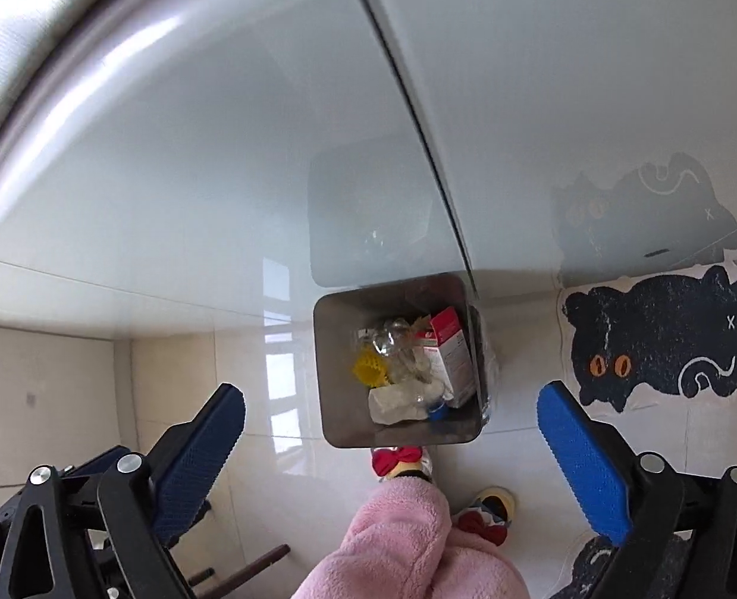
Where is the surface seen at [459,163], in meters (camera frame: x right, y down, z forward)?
(0.045, -0.068, 0.172)

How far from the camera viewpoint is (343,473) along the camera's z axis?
78.9cm

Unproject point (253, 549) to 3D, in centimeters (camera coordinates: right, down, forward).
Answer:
(-34.5, 73.0, 84.7)

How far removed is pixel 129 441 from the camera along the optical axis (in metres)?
1.034

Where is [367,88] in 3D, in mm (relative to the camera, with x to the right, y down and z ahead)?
(-1, -74, 113)

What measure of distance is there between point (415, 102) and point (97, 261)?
292mm

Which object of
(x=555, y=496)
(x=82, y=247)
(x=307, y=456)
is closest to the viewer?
(x=82, y=247)

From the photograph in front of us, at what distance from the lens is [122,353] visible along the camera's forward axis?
3.484 feet

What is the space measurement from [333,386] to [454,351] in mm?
165

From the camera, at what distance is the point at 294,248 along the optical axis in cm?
28.9

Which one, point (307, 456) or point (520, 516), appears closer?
point (520, 516)

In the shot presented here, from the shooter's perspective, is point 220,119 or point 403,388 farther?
point 403,388

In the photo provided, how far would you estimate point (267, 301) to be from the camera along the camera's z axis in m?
0.525

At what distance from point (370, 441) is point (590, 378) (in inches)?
19.65

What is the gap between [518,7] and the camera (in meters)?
0.073

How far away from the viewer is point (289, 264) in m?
0.337

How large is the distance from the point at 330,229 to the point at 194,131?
0.458 feet

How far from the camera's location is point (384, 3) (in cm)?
7.5

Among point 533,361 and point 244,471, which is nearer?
point 533,361

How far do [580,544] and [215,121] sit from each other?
3.083 ft

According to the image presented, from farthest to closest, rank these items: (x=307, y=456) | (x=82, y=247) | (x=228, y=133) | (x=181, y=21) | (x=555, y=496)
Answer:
1. (x=307, y=456)
2. (x=555, y=496)
3. (x=82, y=247)
4. (x=228, y=133)
5. (x=181, y=21)

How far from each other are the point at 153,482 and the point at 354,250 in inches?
10.26

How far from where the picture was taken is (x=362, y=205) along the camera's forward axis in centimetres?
21.7
